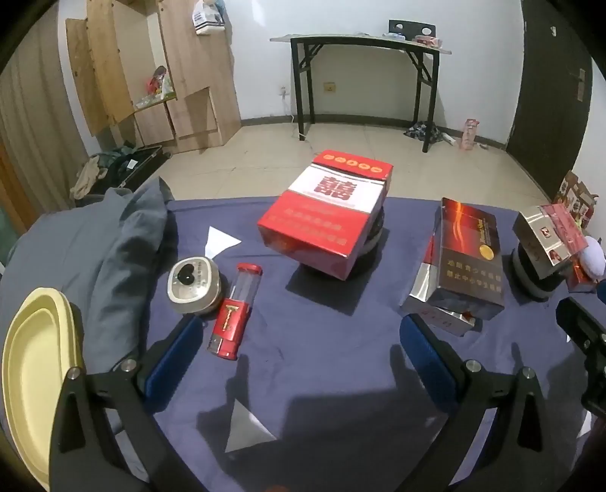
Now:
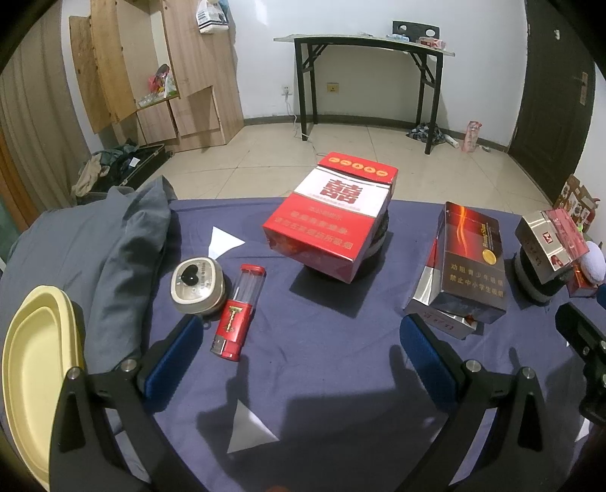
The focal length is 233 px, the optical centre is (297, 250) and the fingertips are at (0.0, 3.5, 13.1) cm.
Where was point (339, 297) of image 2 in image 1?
[336, 295]
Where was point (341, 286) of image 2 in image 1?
[337, 284]
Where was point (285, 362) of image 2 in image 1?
[282, 361]
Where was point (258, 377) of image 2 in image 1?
[254, 376]
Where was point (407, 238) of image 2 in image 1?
[404, 235]
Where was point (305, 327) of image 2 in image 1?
[302, 325]
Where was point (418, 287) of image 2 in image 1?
[415, 283]
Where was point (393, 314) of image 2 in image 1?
[390, 311]
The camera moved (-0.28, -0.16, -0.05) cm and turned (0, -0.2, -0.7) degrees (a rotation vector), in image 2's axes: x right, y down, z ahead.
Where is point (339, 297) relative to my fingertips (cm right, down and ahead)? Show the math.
Same point in image 1: (336, 295)
Lens distortion: small
With the camera's turn undone = (336, 295) rotated by (0, 0.2, 0.7) degrees = (336, 296)
Disparity in x = 336 − 339 = -3 px, too small to triangulate
Depth by eye ≈ 16.9 cm
Right of the camera ≈ 3.2 cm
Down from the camera ≈ 3.5 cm
From the fingertips = (right, down, depth) − fingertips = (3.2, 3.5, 16.9) − (0.0, 3.5, 13.1) = (3.2, 0.0, 3.8) cm
Would closing now pinch that exact spot? no
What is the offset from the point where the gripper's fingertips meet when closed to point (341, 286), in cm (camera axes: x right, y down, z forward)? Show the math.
Same point in image 1: (337, 284)
Lens distortion: small
With the camera's turn undone = (337, 284) rotated by (0, 0.2, 0.7) degrees = (337, 285)
Disparity in x = 337 − 341 = -4 px, too small to triangulate
Depth by eye ≈ 17.4 cm
Right of the camera = (x − centre x) × depth / focal length = (341 − 297) × 17.4 / 233 = 3.3 cm
Down from the camera = (y − centre y) × depth / focal length = (286 − 250) × 17.4 / 233 = 2.7 cm
From the fingertips = (right, down, depth) − fingertips = (3.3, 2.7, 17.4) − (0.0, 3.5, 13.1) = (3.3, -0.8, 4.3) cm
Would closing now pinch that exact spot? no
